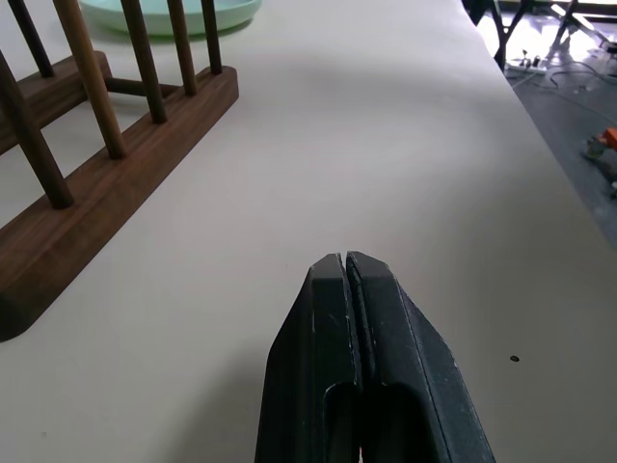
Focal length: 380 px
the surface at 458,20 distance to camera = 17.7 inches
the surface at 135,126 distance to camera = 7.8 inches
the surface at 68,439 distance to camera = 4.1 inches
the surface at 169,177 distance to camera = 7.9 inches
